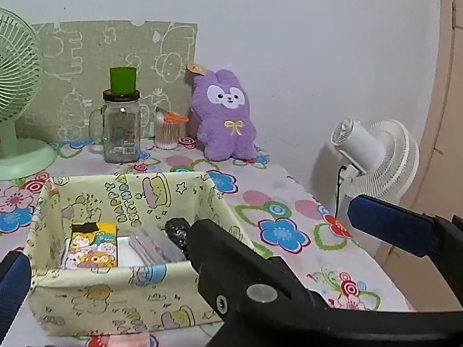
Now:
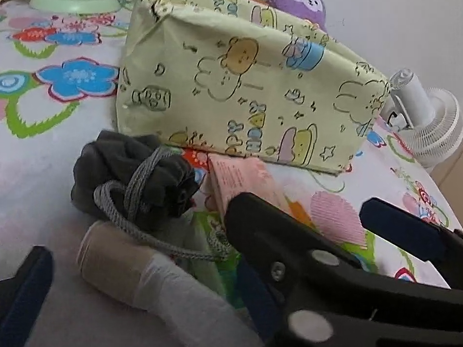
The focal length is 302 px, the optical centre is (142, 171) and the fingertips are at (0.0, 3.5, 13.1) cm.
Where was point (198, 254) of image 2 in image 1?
out of view
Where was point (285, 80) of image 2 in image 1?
[143, 292]
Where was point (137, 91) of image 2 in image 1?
[41, 317]
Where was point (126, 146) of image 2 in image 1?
out of view
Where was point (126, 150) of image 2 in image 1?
out of view
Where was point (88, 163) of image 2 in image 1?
out of view
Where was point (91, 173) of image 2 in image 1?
out of view
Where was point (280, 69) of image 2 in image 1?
[134, 289]
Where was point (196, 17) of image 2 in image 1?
[55, 283]
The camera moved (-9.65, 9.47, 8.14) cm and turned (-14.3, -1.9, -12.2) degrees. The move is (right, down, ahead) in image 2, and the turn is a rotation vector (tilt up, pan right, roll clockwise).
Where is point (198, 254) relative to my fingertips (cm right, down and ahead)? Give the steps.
Same point in image 1: out of view, so can't triangulate
Depth by eye ≈ 11.8 cm
Right of the camera ≈ 2.2 cm
Down from the camera ≈ 3.4 cm
From the fingertips = (right, down, depth) - fingertips = (2.2, 3.4, 11.8) - (0.0, 3.5, 13.1) = (2.2, -0.1, -1.3) cm
If I closed now, would that point be between the fingertips? maybe
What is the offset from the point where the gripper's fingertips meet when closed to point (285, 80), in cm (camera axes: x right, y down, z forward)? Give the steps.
Same point in image 1: (143, 292)
Lens distortion: too large to triangulate
Depth by eye ≈ 16.8 cm
Right of the camera ≈ 9.0 cm
Down from the camera ≈ -5.7 cm
From the fingertips = (right, down, depth) - fingertips = (9.0, -5.7, 16.8) - (0.0, 3.5, 13.1) = (9.0, -9.2, 3.7) cm
If I closed now, would that point be between the fingertips? no
